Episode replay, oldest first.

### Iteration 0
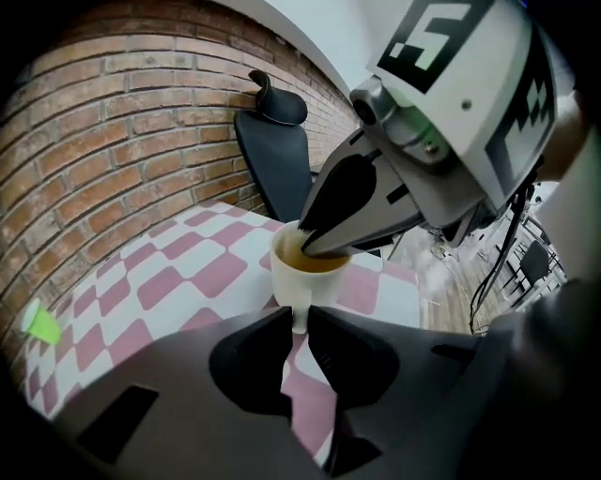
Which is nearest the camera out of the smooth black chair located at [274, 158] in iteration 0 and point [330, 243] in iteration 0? point [330, 243] in iteration 0
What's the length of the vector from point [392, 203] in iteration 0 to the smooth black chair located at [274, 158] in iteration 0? 448 millimeters

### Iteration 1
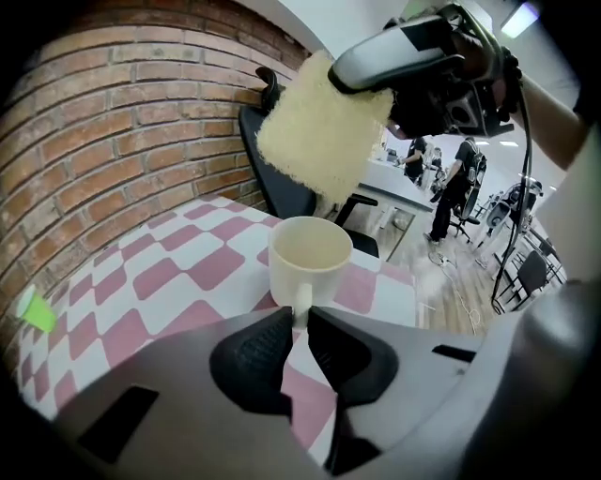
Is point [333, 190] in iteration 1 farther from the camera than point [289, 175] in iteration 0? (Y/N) N
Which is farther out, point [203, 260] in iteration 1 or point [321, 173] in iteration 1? point [203, 260] in iteration 1
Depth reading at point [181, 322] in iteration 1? 132 millimeters
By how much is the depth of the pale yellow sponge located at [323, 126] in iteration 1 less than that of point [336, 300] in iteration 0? 117 millimeters
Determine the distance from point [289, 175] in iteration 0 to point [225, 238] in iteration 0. 354 millimeters
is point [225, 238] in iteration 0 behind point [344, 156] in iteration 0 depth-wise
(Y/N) Y
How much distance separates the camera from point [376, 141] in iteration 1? 73 millimeters
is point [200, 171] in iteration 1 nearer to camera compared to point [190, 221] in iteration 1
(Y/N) N
